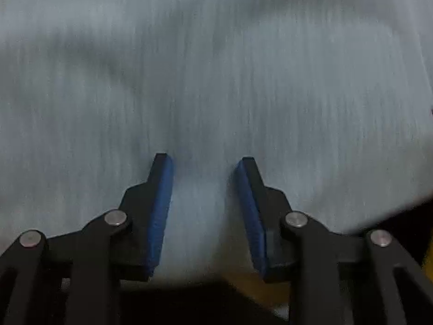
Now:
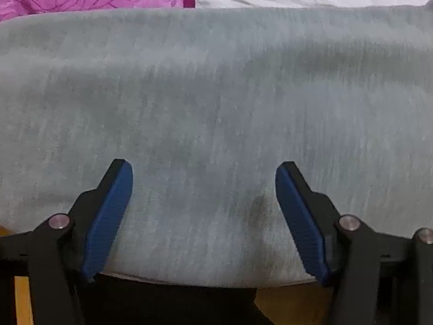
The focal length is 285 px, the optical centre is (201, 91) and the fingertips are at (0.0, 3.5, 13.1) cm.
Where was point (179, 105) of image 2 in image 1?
[96, 74]
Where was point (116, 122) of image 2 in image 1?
[24, 102]
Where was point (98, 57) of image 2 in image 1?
out of view
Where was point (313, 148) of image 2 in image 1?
[264, 106]
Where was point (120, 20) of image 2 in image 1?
out of view
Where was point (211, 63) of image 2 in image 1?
[130, 15]
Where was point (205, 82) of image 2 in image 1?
[124, 41]
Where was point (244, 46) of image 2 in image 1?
out of view
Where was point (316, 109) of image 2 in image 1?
[264, 59]
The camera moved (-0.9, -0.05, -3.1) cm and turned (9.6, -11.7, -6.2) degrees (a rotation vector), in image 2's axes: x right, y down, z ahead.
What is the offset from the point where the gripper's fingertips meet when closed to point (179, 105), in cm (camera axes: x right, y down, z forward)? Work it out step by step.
Same point in image 1: (96, 74)
Lens distortion: too large to triangulate
Depth by eye ≈ 14.7 cm
Right of the camera = (x − centre x) × depth ÷ focal length = (179 − 201) × 14.7 ÷ 285 = -1.1 cm
Down from the camera = (y − centre y) × depth ÷ focal length = (105 − 91) × 14.7 ÷ 285 = 0.7 cm
Offset = (right, down, depth) − fingertips = (-1.1, 0.7, 14.7) − (0.0, 3.5, 13.1) = (-1.1, -2.8, 1.6) cm
Would closing now pinch that exact spot? no
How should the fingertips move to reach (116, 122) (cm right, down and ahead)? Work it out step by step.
Same point in image 1: (24, 102)
Lens distortion: too large to triangulate
Depth by eye ≈ 14.0 cm
Right of the camera = (x − centre x) × depth ÷ focal length = (116 − 201) × 14.0 ÷ 285 = -4.2 cm
Down from the camera = (y − centre y) × depth ÷ focal length = (122 − 91) × 14.0 ÷ 285 = 1.5 cm
Offset = (right, down, depth) − fingertips = (-4.2, 1.5, 14.0) − (0.0, 3.5, 13.1) = (-4.2, -2.0, 0.9) cm
Would closing now pinch that exact spot? maybe
